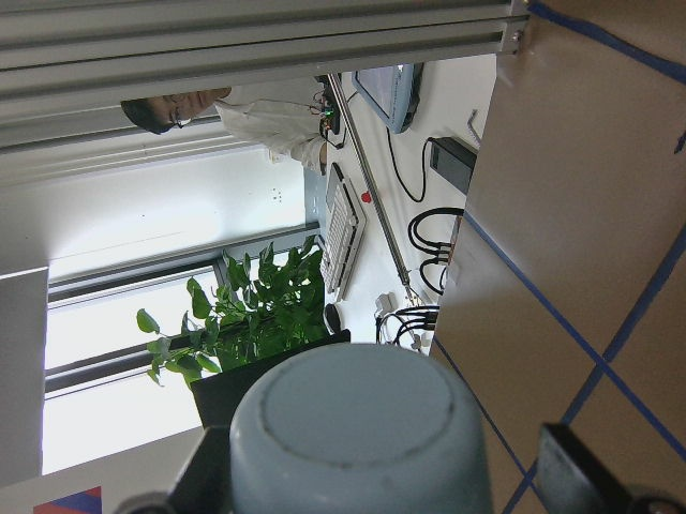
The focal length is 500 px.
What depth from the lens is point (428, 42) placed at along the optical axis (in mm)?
412

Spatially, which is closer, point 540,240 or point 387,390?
point 387,390

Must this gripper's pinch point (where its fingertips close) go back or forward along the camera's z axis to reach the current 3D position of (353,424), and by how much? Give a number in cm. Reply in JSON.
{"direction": "back", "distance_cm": 5.0}

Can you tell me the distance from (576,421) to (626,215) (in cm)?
23.2

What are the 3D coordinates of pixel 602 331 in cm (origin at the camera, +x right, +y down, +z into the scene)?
(23.1, 6.7, 44.6)

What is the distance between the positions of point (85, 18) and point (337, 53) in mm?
175

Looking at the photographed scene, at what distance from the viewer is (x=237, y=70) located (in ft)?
1.21

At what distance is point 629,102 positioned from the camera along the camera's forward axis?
1.207 ft

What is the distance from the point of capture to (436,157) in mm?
732

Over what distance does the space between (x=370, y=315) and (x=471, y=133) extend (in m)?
0.68

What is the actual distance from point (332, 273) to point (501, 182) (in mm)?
899

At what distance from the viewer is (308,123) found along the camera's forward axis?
157.6cm

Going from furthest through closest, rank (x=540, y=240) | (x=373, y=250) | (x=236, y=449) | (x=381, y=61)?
(x=373, y=250)
(x=540, y=240)
(x=381, y=61)
(x=236, y=449)

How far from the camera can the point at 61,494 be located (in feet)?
7.73

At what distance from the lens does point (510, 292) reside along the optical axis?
0.56 meters

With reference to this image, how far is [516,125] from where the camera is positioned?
0.49 metres

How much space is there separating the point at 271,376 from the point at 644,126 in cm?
35.8

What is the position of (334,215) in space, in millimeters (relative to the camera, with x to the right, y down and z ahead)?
(-26, -105, 1268)

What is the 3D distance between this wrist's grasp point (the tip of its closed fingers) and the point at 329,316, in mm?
1440

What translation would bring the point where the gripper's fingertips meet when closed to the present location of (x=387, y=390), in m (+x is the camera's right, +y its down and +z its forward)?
(-0.002, -0.026, -0.041)

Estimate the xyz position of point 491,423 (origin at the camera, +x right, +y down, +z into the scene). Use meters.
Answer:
(0.197, 0.225, 0.673)

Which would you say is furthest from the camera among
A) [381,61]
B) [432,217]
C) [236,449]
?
[432,217]

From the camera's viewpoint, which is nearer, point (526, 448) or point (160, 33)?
point (160, 33)

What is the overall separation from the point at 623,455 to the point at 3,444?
3147 millimetres

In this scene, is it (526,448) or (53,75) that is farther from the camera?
(526,448)

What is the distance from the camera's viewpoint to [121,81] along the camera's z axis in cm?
34.7

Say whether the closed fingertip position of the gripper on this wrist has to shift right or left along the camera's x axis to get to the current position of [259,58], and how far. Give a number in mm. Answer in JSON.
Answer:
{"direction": "left", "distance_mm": 75}
